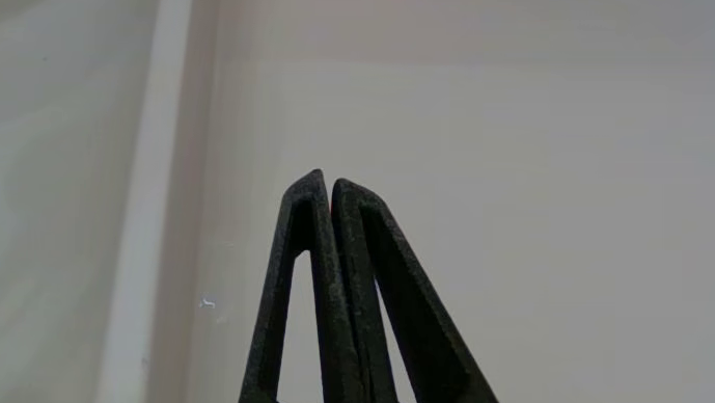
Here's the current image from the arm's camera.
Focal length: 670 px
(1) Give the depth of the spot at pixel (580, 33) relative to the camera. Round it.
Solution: 15 inches
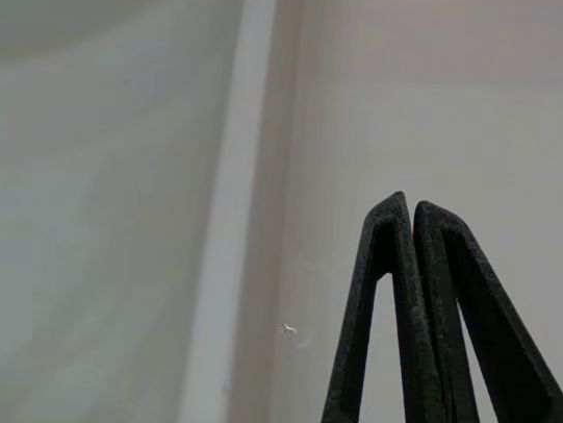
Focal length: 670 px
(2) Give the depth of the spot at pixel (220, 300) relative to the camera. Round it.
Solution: 9 inches
